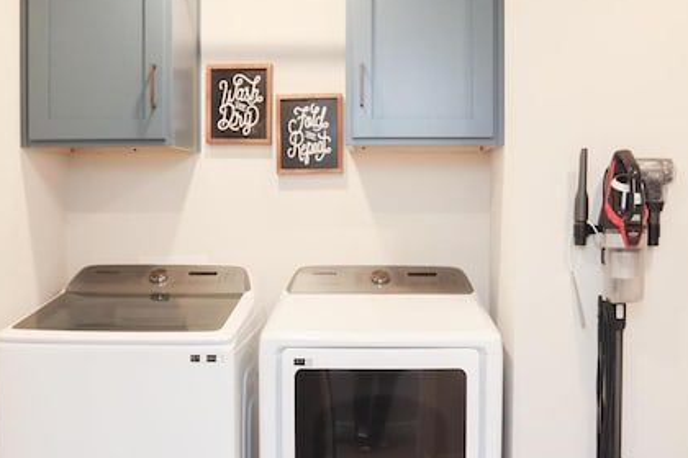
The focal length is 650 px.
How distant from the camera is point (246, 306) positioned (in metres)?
2.21

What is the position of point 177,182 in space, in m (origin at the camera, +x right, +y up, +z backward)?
(-0.64, 0.18, -2.53)

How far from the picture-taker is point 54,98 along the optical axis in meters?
2.25

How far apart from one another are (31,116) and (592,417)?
206 cm

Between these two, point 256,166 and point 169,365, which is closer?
point 169,365

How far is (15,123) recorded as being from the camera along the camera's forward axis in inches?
87.9

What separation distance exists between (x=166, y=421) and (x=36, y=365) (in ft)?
1.35

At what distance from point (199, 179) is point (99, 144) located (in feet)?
1.33

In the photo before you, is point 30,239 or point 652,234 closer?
point 652,234

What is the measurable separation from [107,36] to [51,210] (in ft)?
2.26

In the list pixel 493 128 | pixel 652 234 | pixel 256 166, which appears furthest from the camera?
pixel 256 166

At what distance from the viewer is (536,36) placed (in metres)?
1.87

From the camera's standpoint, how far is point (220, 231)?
2525 millimetres

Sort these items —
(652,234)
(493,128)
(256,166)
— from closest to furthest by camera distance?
(652,234)
(493,128)
(256,166)

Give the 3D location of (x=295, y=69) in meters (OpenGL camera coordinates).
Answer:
(-0.18, 0.61, -2.49)

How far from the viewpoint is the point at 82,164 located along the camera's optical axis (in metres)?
2.56

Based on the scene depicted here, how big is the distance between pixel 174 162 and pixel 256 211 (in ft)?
1.21

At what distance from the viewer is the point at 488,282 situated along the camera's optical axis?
8.07 ft

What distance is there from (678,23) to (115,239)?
2088mm

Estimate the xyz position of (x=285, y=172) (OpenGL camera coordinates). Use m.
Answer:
(-0.22, 0.21, -2.48)

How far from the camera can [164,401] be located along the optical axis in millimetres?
1897

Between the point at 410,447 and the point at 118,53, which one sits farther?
the point at 118,53

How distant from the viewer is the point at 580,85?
6.12ft
